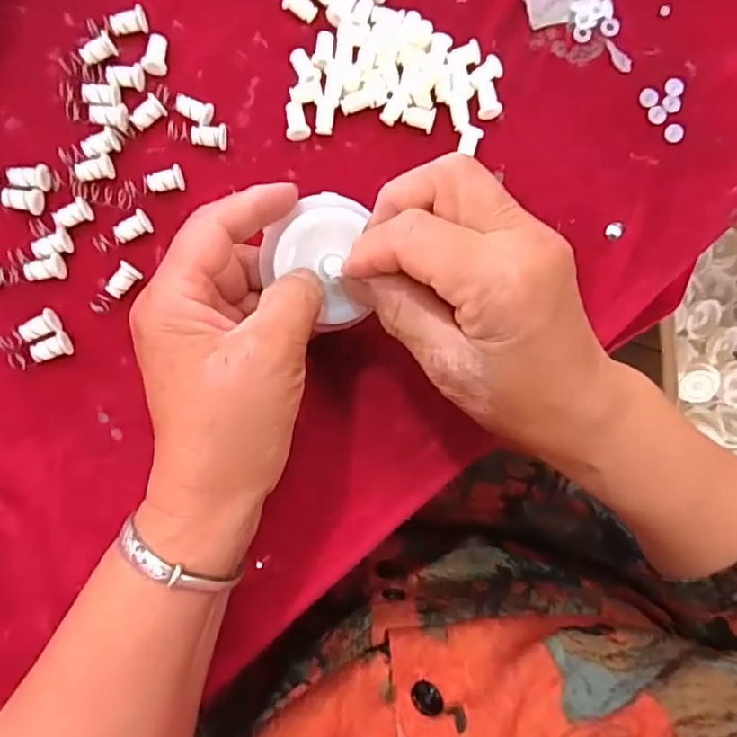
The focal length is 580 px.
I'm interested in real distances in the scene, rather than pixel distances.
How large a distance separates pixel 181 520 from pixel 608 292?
229 millimetres

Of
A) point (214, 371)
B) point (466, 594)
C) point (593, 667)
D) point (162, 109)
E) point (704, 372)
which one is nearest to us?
point (214, 371)

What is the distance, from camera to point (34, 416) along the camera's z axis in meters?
0.27

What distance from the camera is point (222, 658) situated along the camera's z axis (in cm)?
26.6

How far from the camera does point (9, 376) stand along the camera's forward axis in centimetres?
26.8

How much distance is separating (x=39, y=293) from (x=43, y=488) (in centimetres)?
9.1

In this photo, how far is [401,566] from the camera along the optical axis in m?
0.35

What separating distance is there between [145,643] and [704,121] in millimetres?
357

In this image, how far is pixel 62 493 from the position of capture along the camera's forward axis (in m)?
0.27

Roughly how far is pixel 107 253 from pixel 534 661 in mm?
258

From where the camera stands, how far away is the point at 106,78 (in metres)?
0.27

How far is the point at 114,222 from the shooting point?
27.2cm

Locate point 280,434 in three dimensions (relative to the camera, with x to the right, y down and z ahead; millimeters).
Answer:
(-32, 24, 210)

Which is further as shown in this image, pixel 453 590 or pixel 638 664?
pixel 453 590

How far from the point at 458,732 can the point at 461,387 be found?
0.402 ft

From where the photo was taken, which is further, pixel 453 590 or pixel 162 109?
pixel 453 590

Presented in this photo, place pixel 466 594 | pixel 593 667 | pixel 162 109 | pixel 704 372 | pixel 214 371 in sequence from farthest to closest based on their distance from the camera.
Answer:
pixel 704 372 → pixel 466 594 → pixel 162 109 → pixel 593 667 → pixel 214 371

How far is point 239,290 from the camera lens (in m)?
0.25

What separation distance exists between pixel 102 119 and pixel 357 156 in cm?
12.1

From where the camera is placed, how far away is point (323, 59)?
0.933 feet

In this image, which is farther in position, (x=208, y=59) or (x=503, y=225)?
(x=208, y=59)

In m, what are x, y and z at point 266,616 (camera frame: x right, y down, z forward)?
(-0.048, 0.117, 0.272)

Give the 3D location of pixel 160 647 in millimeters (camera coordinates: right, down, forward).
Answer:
(-73, 98, 203)
